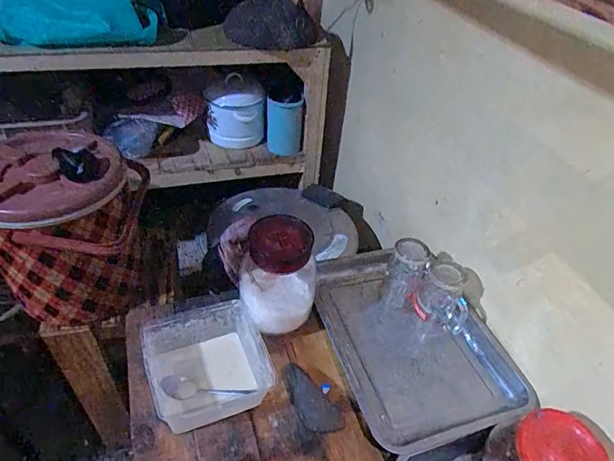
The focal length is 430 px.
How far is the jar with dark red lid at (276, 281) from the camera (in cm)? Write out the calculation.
Edge pixels: (285, 214), (271, 335)
Real span parallel to the image plane ≈ 20.6 cm
Apparent span = √((285 - 271)² + (335 - 214)²) = 122 px
Depth = focal length · real span / apparent span = 430 · 20.6 / 122 = 72.6 cm
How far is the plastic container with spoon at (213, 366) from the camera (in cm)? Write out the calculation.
Edge pixels: (148, 384), (267, 349)
Real span parallel to the image plane ≈ 19.4 cm
Apparent span = √((267 - 148)² + (384 - 349)²) = 124 px
Depth = focal length · real span / apparent span = 430 · 19.4 / 124 = 67.3 cm
